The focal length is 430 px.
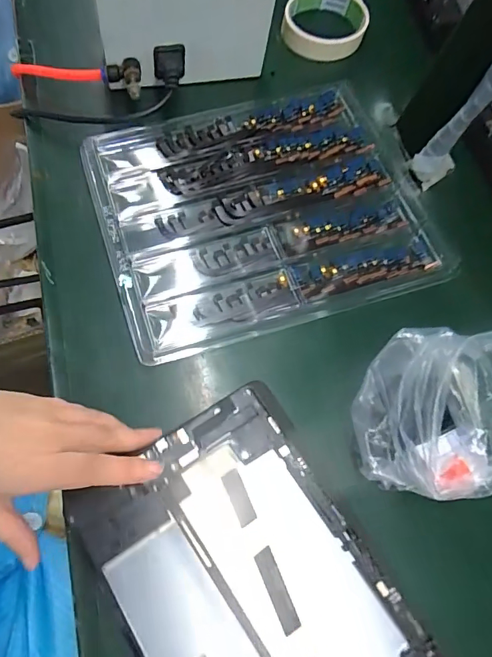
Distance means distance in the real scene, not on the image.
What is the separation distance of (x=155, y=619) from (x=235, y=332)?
19.8 cm

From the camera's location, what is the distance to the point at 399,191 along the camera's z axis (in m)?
0.418

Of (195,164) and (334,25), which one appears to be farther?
(334,25)

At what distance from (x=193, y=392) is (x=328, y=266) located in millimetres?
158

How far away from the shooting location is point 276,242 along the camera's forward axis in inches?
14.97

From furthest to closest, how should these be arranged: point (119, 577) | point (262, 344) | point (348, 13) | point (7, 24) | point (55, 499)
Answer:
point (7, 24)
point (348, 13)
point (55, 499)
point (262, 344)
point (119, 577)

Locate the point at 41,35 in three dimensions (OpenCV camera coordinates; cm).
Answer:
(-24.6, -35.1, 47.2)

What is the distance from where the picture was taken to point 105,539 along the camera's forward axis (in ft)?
0.857

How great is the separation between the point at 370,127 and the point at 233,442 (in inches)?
12.72

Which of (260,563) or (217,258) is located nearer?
(260,563)

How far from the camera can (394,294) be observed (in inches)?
15.13

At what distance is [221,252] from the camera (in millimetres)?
367

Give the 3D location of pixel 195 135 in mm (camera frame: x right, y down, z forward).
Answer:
(-52, -183, 403)

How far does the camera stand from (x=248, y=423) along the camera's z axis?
0.300 meters

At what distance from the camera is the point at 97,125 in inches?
14.95

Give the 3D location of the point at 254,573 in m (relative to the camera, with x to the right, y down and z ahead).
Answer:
(0.002, 0.151, 0.272)

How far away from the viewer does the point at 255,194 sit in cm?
38.6

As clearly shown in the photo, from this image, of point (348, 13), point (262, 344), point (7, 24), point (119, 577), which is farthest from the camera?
point (7, 24)

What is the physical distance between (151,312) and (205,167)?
0.481 feet

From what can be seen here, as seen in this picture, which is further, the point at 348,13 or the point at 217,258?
the point at 348,13

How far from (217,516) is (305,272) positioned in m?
0.203

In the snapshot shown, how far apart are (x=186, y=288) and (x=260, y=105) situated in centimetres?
21.0

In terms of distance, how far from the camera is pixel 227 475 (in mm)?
288
